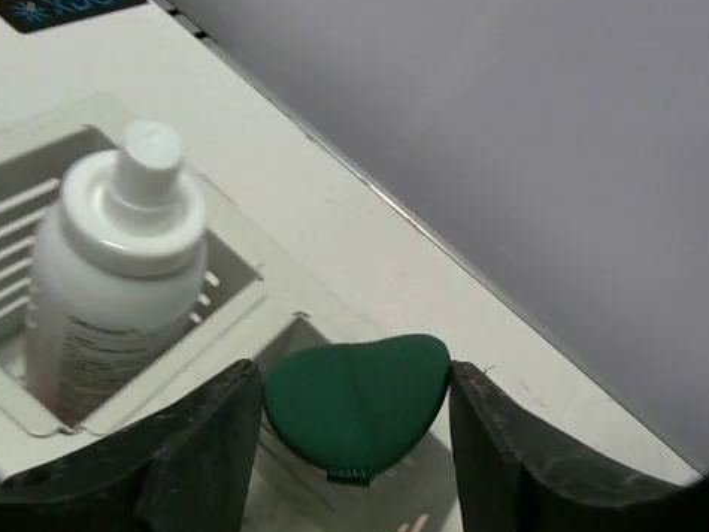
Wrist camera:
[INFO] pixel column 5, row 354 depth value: 24.2 cm.
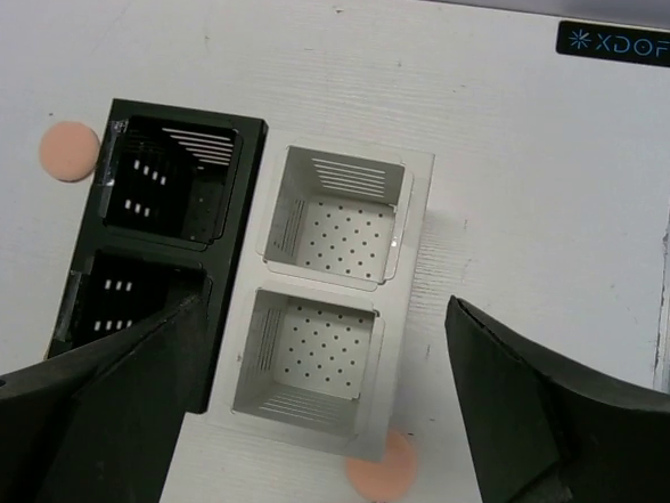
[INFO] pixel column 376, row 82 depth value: 42.3 cm.
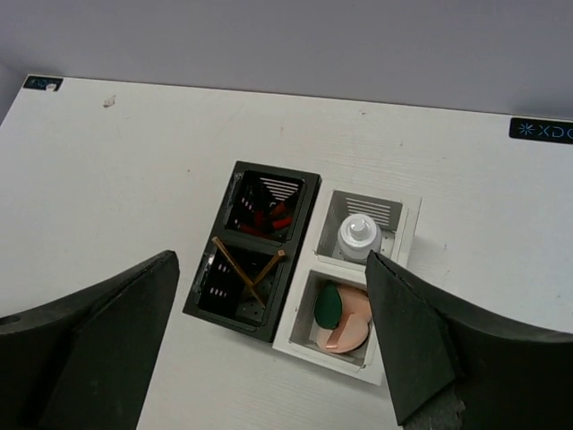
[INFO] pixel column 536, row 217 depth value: 44.5 cm.
